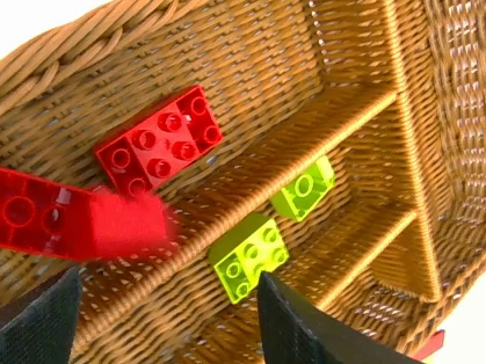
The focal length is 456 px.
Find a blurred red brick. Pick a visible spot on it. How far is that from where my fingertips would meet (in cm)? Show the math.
Where the fingertips would meet: pixel (167, 277), depth ≈ 14.9 cm
Blurred red brick: pixel (127, 226), depth ≈ 19.5 cm
Ahead = object depth - fingertip depth = 19.5 - 14.9 = 4.6 cm
Right of the fingertips ≈ -1.9 cm
Down from the fingertips ≈ -1.6 cm
Total distance = √(ahead² + right² + down²) = √(4.6² + (-1.9)² + (-1.6)²) = 5.2 cm
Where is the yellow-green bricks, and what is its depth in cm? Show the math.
Position in the image: (251, 257)
Opposite edges: (219, 278), (278, 230)
Size in the image = √((278 - 219)² + (278 - 230)²) = 76 px
True size ≈ 4.6 cm
Depth = focal length × true size / size in the image = 456 × 4.6 / 76 = 27.6 cm
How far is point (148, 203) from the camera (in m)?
0.205
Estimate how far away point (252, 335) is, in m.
0.263
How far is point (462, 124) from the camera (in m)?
0.362
